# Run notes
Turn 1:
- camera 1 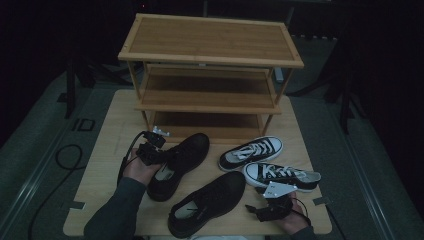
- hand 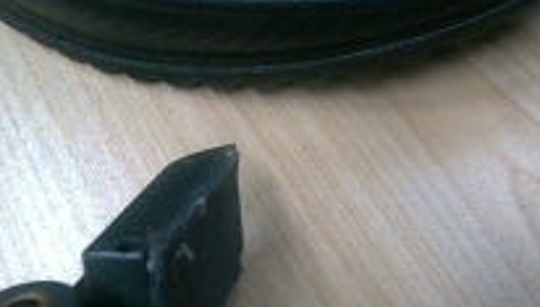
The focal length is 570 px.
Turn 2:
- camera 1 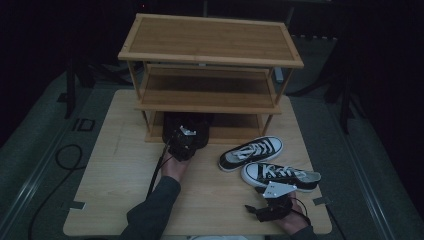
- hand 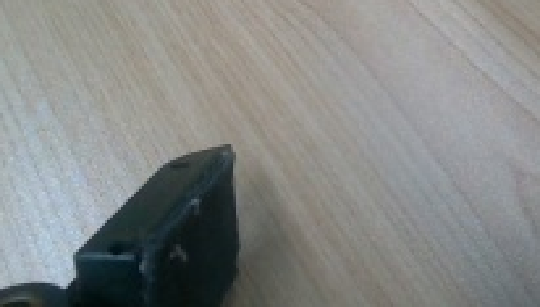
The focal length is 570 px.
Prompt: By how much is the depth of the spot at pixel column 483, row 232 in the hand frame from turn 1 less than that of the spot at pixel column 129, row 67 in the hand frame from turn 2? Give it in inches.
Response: 1.3 inches

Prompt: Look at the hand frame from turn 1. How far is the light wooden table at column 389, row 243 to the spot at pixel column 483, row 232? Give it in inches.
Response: approximately 0.7 inches

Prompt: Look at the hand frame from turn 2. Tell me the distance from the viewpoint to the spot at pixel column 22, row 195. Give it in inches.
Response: approximately 4.8 inches

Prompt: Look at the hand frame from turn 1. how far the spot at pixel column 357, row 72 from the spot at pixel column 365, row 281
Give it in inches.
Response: approximately 1.9 inches

